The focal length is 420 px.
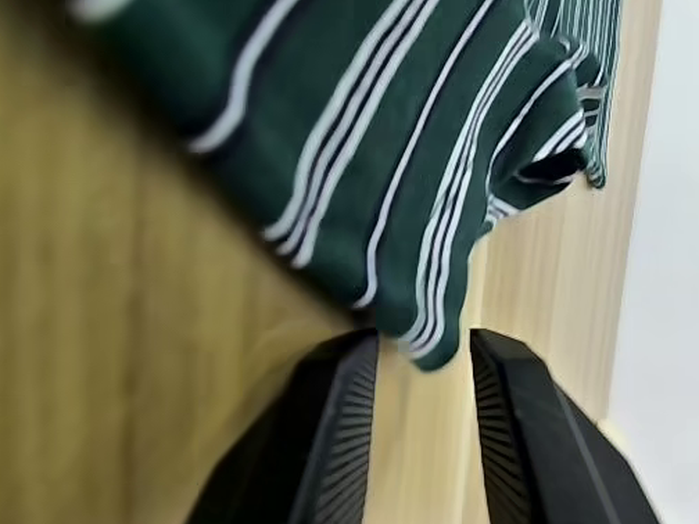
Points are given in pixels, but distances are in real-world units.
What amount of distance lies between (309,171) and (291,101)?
0.01 metres

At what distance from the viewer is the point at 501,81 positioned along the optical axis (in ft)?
0.45

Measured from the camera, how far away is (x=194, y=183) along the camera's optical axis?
74 mm

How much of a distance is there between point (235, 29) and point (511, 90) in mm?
104

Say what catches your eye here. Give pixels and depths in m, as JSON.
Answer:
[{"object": "striped cloth", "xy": [425, 326], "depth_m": 0.118}]

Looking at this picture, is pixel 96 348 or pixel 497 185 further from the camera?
pixel 497 185

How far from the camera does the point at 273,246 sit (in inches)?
3.34

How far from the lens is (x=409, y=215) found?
108mm

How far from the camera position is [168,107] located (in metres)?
0.07

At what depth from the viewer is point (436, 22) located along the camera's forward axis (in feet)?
0.35

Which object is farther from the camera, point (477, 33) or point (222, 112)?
point (477, 33)

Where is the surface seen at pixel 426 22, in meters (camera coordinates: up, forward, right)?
(0.056, 0.106, 0.019)

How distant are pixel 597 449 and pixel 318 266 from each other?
0.06 m

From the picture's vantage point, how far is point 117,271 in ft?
0.21

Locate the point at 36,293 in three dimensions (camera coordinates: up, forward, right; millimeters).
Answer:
(-5, 62, -44)

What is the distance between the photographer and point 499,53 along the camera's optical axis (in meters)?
0.13

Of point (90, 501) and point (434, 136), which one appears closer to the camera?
point (90, 501)
